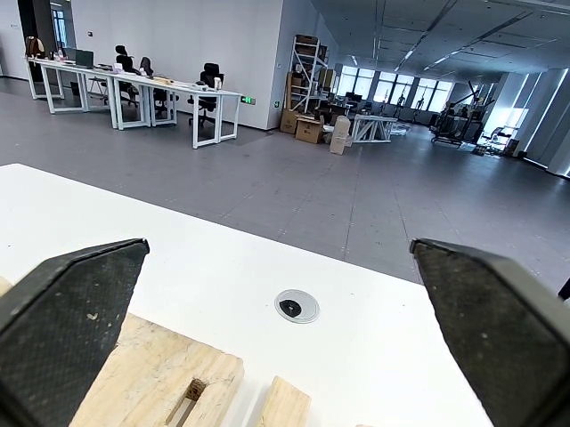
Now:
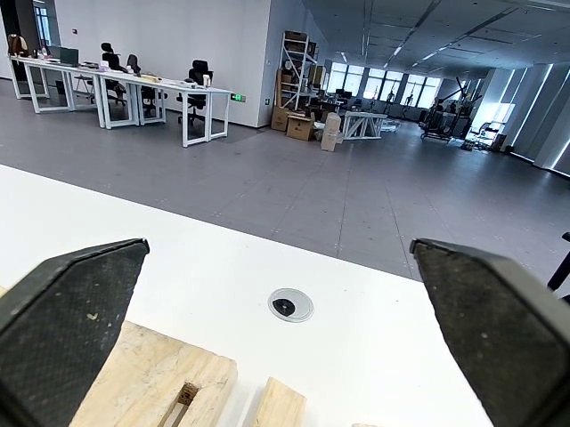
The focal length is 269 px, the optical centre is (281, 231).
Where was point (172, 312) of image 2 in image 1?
[181, 310]
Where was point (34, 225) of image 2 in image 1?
[50, 222]
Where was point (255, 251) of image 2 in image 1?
[262, 252]
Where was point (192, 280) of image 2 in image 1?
[201, 279]
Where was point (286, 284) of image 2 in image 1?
[292, 285]
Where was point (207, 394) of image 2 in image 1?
[215, 390]
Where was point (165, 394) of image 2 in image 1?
[174, 389]
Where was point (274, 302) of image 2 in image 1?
[281, 303]
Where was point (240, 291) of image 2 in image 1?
[247, 291]
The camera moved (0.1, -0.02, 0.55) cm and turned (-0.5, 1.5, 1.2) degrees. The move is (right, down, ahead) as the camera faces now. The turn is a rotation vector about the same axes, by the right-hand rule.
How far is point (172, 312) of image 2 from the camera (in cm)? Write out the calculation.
Same point in image 1: (181, 310)
Lens distortion: small
Corrected for the turn = (181, 310) rotated by (0.5, -1.5, -1.2) degrees = (175, 310)
Parallax in x = 175 - 172 = 3 px, too small to triangulate
Depth by eye ~ 30.3 cm
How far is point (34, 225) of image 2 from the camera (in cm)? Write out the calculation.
Same point in image 1: (50, 222)
Lens distortion: small
Corrected for the turn = (50, 222) rotated by (0.5, -1.5, -1.2) degrees = (37, 224)
Parallax in x = 37 - 34 = 3 px, too small to triangulate
Depth by eye ~ 40.2 cm
